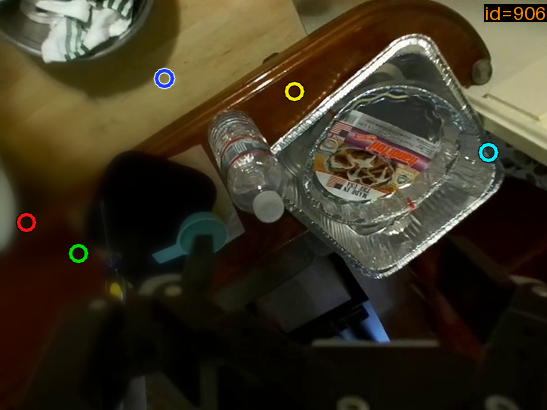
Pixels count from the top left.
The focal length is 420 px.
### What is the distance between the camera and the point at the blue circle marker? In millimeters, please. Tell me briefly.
I'd say 638 mm.

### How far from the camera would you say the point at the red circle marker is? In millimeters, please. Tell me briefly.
Approximately 557 mm.

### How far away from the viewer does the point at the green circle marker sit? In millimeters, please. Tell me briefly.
It's about 590 mm away.

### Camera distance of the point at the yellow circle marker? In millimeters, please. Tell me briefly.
545 mm or so.

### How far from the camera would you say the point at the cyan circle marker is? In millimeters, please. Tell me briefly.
The point at the cyan circle marker sits about 627 mm away.

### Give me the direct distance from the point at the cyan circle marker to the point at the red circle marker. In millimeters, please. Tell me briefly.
661 mm

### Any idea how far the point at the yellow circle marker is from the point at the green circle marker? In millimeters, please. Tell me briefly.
I get 382 mm.

